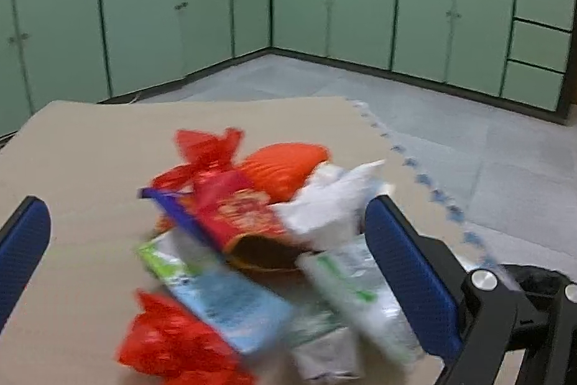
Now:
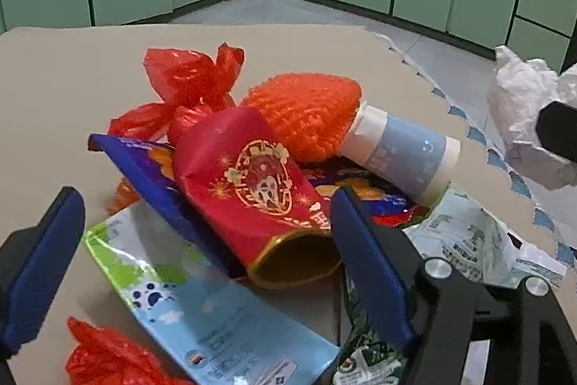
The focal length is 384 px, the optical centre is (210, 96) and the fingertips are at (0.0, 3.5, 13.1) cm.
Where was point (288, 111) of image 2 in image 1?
[268, 171]
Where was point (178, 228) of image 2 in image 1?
[199, 242]
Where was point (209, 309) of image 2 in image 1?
[219, 287]
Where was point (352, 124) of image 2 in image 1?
[312, 178]
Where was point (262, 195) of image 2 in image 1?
[246, 221]
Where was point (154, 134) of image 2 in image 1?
[181, 186]
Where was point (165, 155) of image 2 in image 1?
[188, 199]
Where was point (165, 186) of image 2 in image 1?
[189, 218]
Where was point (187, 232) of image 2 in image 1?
[204, 244]
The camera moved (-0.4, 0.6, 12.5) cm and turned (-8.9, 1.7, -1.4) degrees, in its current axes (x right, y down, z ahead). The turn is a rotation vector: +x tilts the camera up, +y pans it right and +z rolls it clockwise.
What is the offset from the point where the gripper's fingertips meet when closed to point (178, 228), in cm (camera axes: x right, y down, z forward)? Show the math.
Same point in image 1: (199, 242)
Lens distortion: small
Corrected for the turn = (199, 242) rotated by (8.9, -1.7, 1.4) degrees = (186, 177)
Parallax in y = 177 - 228 = -51 px
Pixels from centre = 177 - 96 = 81 px
Depth = (focal length * move down - pixels from centre * move ahead) / parallax = (384 * 0.6 - 81 * 12.5) / (-51) = (230.4 - 1012.5) / (-51) = -782.1 / (-51) = 15.3 cm
Right of the camera ≈ -1.3 cm
Down from the camera ≈ 5.5 cm
From the fingertips = (right, down, depth) - fingertips = (-1.3, 5.5, 15.3) - (0.0, 3.5, 13.1) = (-1.3, 2.0, 2.2) cm
Between the fingers? no
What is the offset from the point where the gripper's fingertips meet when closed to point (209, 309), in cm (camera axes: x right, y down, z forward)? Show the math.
Same point in image 1: (219, 287)
Lens distortion: large, but it has little effect on this depth
Corrected for the turn = (219, 287) rotated by (8.9, -1.7, 1.4) degrees = (204, 217)
Parallax in y = 217 - 309 = -92 px
Pixels from centre = 217 - 96 = 121 px
Depth = (focal length * move down - pixels from centre * move ahead) / parallax = (384 * 0.6 - 121 * 12.5) / (-92) = (230.4 - 1512.5) / (-92) = -1282.1 / (-92) = 13.9 cm
Right of the camera ≈ 0.0 cm
Down from the camera ≈ 8.7 cm
From the fingertips = (right, down, depth) - fingertips = (0.0, 8.7, 13.9) - (0.0, 3.5, 13.1) = (0.0, 5.2, 0.8) cm
Between the fingers? no
